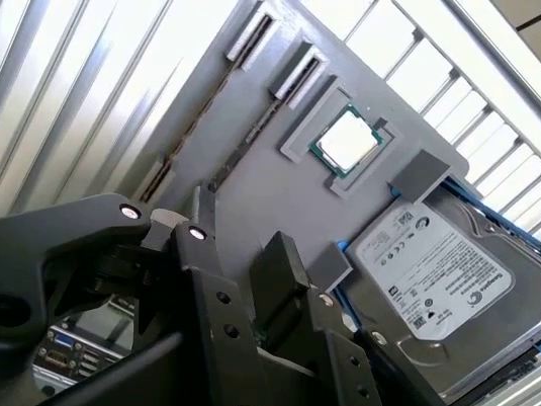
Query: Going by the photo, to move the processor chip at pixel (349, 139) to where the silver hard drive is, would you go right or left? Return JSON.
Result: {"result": "right"}
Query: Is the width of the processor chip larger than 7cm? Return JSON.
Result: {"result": false}
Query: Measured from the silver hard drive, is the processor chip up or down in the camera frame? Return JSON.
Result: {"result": "up"}
